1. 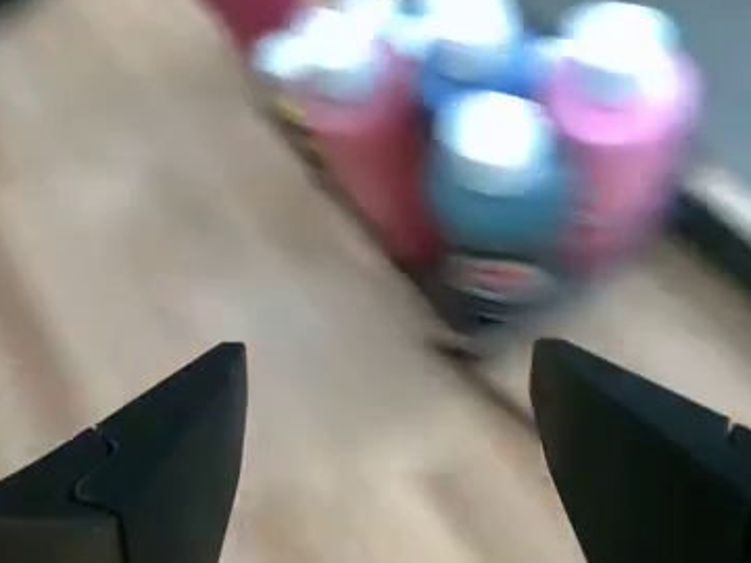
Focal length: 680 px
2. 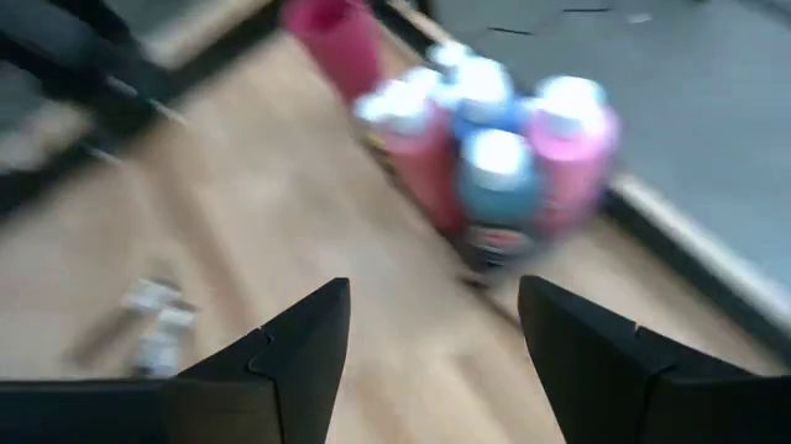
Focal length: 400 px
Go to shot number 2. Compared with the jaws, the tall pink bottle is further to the right in the image.
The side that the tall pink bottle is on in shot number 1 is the right.
